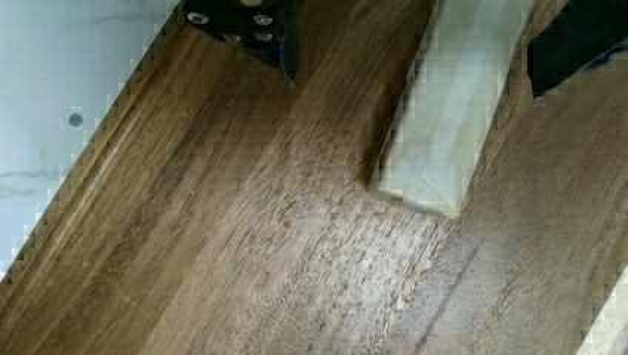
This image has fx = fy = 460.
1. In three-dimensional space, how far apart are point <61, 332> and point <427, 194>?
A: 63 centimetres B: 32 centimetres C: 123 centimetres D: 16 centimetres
D: 16 centimetres
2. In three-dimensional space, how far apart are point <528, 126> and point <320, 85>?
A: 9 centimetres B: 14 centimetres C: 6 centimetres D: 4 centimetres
A: 9 centimetres
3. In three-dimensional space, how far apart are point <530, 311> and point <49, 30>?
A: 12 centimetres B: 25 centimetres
B: 25 centimetres
